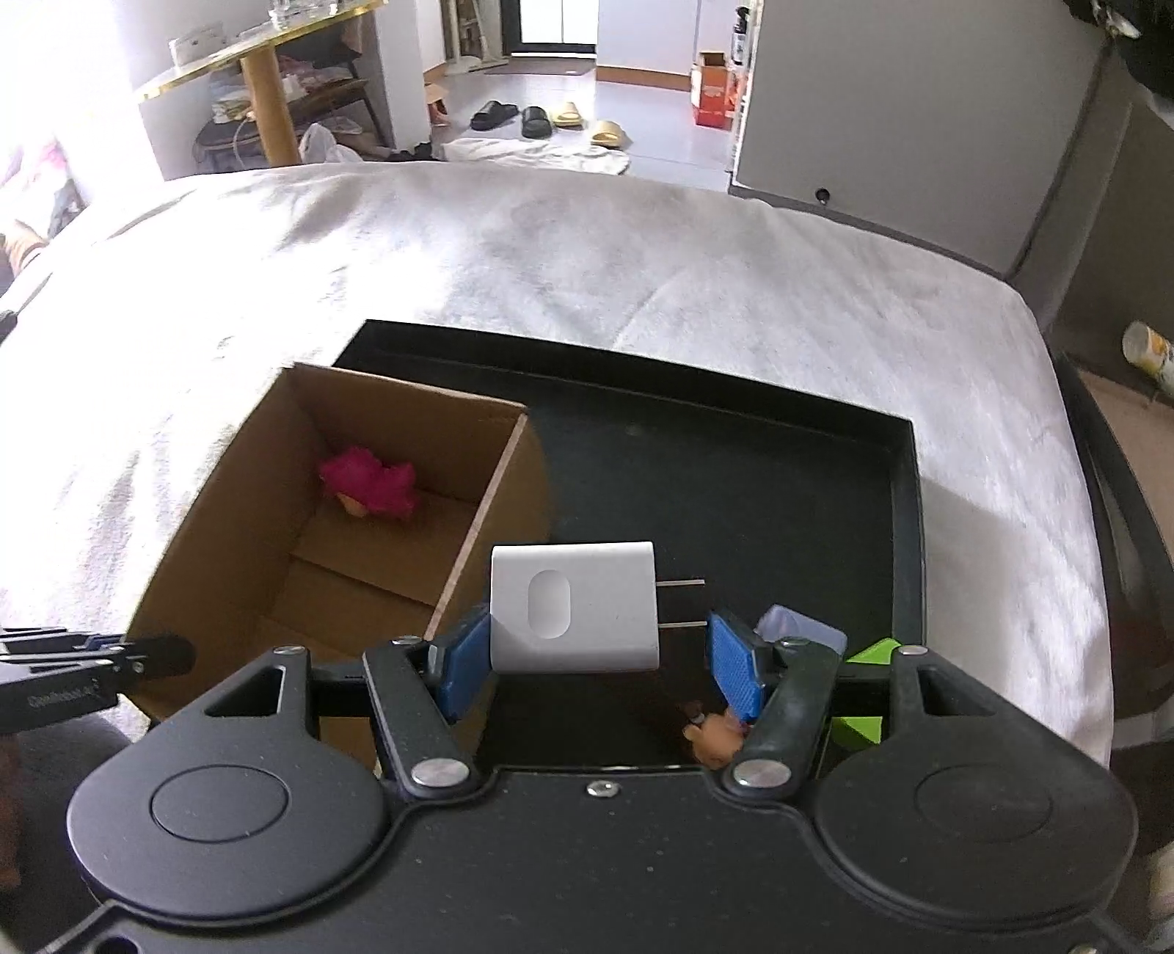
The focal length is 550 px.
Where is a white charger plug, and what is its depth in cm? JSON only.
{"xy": [572, 601], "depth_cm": 13.2}
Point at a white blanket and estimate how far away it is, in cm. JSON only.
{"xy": [588, 257], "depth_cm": 52.0}
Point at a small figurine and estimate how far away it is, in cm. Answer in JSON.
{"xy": [712, 737], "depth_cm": 24.5}
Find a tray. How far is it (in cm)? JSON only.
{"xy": [697, 454], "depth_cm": 36.9}
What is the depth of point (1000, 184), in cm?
110.0
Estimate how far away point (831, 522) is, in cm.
34.3
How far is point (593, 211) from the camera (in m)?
0.569
